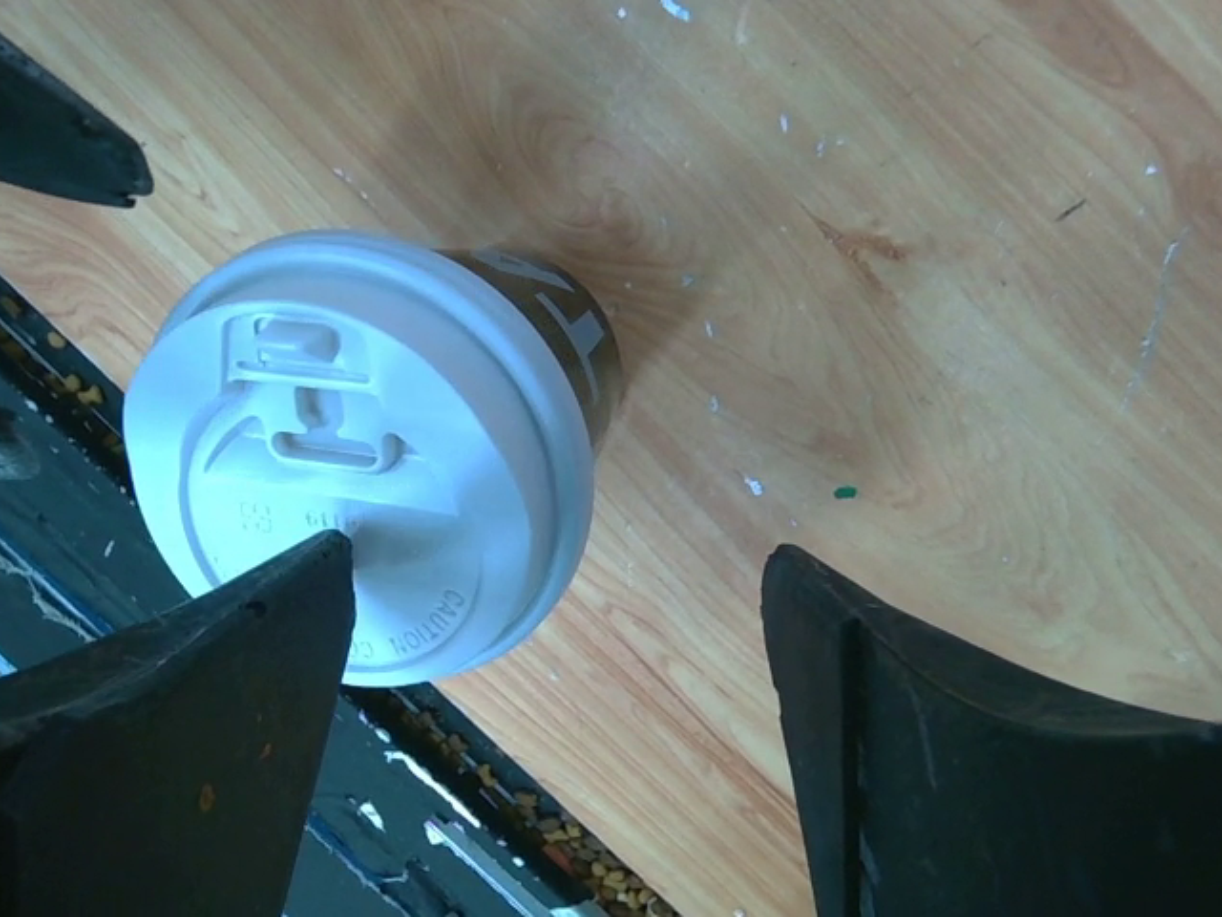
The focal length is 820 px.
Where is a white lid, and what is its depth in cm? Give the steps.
Pixel: (352, 405)
Opposite edges: (161, 333), (572, 572)
Size in pixels = sqrt((572 - 161)^2 + (572 - 333)^2) = 475 px
Physical size: about 8.0 cm
Distance = focal length * physical size / size in pixels = 820 * 8.0 / 475 = 13.8 cm
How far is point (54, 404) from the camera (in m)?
0.308
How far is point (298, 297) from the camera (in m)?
0.127
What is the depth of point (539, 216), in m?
0.226
